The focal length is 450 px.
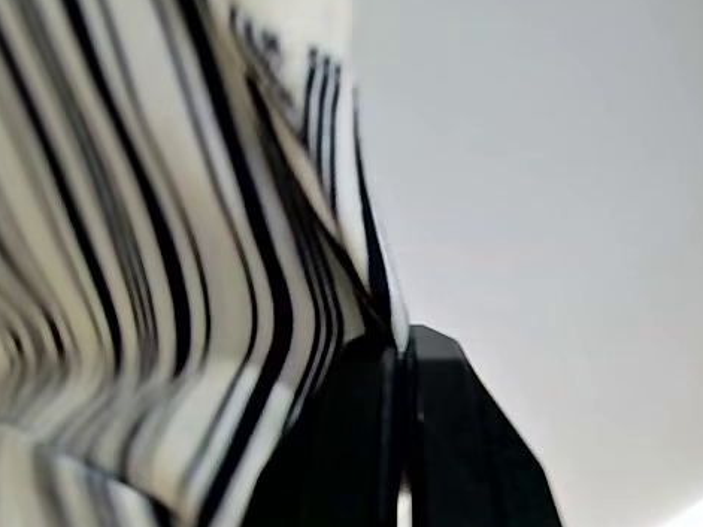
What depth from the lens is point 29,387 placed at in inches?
5.59

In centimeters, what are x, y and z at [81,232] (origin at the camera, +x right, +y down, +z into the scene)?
(-8.0, -0.9, 13.8)

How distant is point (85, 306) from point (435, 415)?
4.78 inches

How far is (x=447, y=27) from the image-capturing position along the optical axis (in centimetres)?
15.5

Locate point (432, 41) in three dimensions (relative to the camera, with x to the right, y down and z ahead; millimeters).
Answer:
(26, -72, 155)

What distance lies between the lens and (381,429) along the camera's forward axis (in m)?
0.06

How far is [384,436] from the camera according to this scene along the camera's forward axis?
0.06 metres

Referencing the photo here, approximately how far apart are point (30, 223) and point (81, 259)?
0.02 meters

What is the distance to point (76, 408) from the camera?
138mm

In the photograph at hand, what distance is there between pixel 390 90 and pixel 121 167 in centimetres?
8.6

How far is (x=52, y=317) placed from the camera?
142 millimetres

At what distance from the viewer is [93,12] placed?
4.97 inches

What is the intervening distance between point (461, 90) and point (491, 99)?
0.01m

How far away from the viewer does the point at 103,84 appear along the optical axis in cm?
12.9

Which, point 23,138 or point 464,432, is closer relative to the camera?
point 464,432

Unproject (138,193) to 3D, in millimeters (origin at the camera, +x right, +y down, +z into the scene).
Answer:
(-61, -20, 134)

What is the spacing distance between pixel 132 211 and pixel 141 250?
0.037ft

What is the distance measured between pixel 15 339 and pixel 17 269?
0.074 ft

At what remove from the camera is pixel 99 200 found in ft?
0.45
